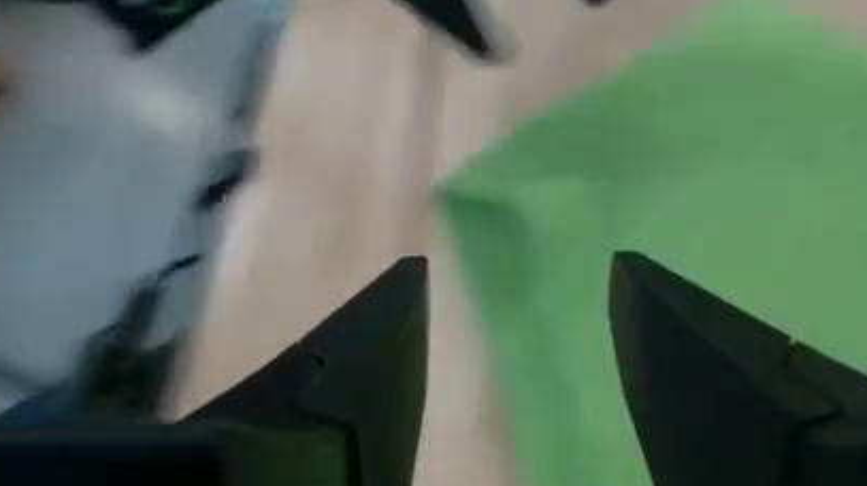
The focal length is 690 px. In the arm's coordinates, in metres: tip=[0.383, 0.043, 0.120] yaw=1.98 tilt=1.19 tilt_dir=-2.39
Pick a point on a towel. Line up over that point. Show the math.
Towel: at (789, 205)
Going straight down, the gripper lands at: (798, 477)
Offset right in the image: about 0.023 m
Offset up in the image: about 0.080 m
Image right, in the arm's axes = (cos(yaw), sin(yaw)) = (cos(1.98), sin(1.98)) = (-0.398, 0.917)
Image up, in the arm's axes = (-sin(yaw), cos(yaw)) = (-0.917, -0.398)
Move = offset right * image right + offset up * image up = 0.023 * (-0.398, 0.917) + 0.080 * (-0.917, -0.398) = (-0.083, -0.011) m
Goal = tip + move = (0.383, 0.043) + (-0.083, -0.011) = (0.300, 0.032) m
Distance to move = sqrt((-0.083)^2 + (-0.011)^2) = 0.084 m
Lined up already (within 0.02 m)? 0.084 >= 0.02, so no
